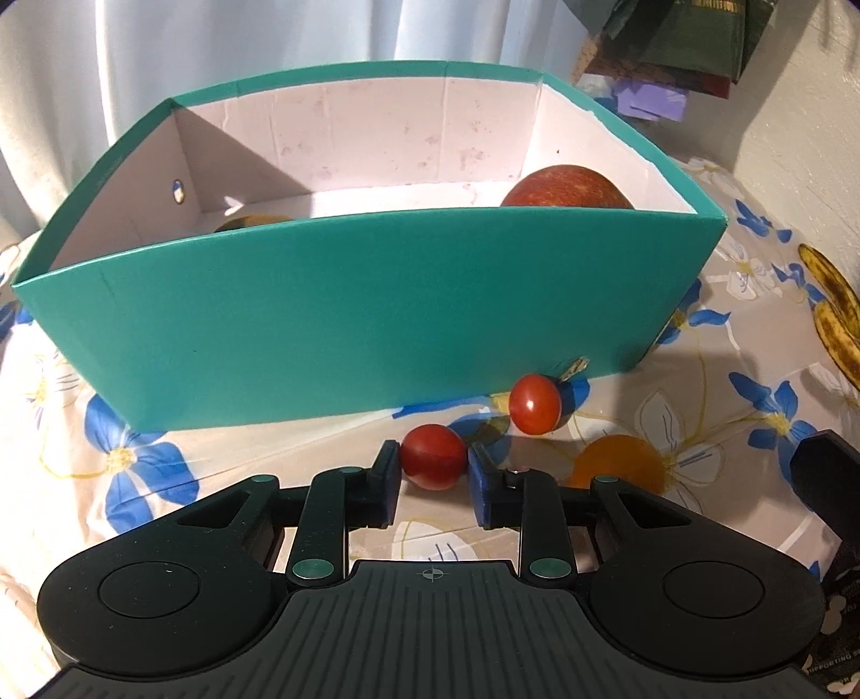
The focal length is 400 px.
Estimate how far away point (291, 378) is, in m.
0.152
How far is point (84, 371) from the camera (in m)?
0.122
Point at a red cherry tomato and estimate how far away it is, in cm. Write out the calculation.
Pixel: (432, 463)
Edges: (433, 423), (433, 490)
Apparent span = 490 - 423 = 67 px
Real span ≈ 2.5 cm
Depth = focal length · real span / apparent span = 400 · 2.5 / 67 = 14.9 cm
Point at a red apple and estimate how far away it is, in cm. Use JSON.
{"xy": [565, 187], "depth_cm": 14.2}
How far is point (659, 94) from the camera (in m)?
0.326
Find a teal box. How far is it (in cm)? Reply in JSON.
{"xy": [344, 318], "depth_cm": 12.9}
